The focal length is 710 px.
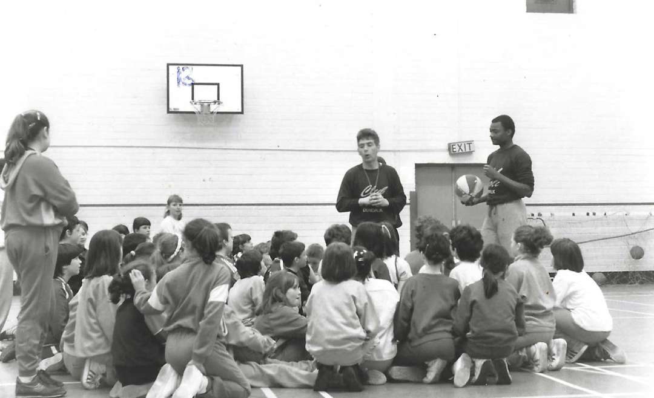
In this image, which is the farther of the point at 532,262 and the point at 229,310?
the point at 532,262

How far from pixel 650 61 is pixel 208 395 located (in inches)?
426

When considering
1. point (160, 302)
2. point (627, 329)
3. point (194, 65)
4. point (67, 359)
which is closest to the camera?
point (160, 302)

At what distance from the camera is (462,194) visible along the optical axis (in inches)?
288

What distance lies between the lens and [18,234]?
399 centimetres

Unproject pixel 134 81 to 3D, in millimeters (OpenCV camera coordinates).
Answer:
(-2941, -1796, 10828)

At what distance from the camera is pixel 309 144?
37.1 feet

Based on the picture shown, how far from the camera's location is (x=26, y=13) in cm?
1062

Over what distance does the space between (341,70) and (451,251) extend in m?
6.90

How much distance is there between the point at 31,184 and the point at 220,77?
7115 mm

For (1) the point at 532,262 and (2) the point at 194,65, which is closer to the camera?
(1) the point at 532,262

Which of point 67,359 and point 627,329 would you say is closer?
point 67,359

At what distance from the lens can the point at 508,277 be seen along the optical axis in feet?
16.7

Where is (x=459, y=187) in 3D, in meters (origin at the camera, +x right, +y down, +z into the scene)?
(1.39, -0.12, 7.47)

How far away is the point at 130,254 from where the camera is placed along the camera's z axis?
17.3 ft

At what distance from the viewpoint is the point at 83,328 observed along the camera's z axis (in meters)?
4.42

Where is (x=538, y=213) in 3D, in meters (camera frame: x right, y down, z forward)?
(3.50, 0.24, 11.73)

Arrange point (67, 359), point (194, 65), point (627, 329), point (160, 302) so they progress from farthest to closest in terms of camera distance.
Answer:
point (194, 65), point (627, 329), point (67, 359), point (160, 302)

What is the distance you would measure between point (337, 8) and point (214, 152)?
3034 millimetres

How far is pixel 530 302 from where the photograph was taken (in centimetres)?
502

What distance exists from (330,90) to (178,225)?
340 cm

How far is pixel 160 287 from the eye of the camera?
3891mm

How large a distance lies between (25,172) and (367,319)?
2.18m
